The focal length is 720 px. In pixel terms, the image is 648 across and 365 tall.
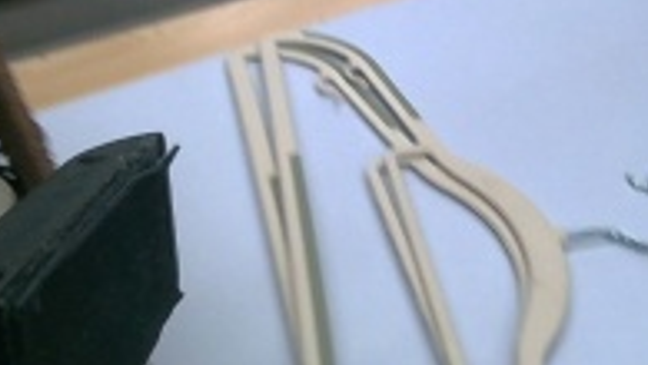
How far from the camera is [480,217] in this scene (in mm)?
365

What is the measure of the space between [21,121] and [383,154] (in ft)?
0.70

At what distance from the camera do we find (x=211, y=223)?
0.37m

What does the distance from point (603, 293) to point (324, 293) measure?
0.421 ft

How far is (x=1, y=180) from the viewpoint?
36.4 centimetres

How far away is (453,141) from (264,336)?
165 millimetres

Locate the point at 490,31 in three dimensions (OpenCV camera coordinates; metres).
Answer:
(0.119, -0.108, 0.501)

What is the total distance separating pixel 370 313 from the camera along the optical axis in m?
0.32

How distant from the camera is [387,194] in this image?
376 millimetres

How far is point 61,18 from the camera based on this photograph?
174.7cm

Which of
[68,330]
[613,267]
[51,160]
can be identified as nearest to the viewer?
[68,330]

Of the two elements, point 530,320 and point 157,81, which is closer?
point 530,320

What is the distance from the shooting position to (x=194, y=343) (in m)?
0.32

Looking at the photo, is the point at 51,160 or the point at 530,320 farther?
the point at 530,320

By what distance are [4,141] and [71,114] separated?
9.6 cm

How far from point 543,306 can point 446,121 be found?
0.14 meters

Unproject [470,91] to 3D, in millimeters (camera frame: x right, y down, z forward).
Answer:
(93, -58, 448)

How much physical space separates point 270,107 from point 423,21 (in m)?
0.15

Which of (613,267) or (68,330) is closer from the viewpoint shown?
(68,330)

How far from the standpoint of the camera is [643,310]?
12.57 inches

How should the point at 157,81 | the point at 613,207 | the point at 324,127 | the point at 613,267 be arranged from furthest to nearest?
the point at 157,81 > the point at 324,127 > the point at 613,207 > the point at 613,267

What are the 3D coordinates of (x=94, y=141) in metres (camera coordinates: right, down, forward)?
(-0.128, -0.024, 0.420)

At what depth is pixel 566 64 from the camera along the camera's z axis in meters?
0.47
